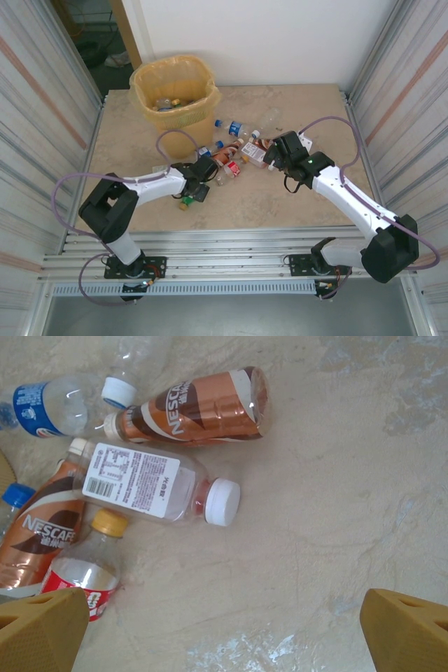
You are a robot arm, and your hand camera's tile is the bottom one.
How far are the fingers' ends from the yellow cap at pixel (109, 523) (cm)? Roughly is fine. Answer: Around 19cm to the yellow cap at pixel (109, 523).
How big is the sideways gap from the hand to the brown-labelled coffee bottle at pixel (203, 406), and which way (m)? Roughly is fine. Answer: Should be 0.02m to the left.
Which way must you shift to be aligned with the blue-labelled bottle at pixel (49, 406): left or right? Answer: Easy: left.
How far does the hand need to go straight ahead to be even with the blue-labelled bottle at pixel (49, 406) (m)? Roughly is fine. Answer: Approximately 0.21m.
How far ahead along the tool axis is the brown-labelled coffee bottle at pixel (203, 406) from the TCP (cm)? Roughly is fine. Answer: 16cm along the approach axis.
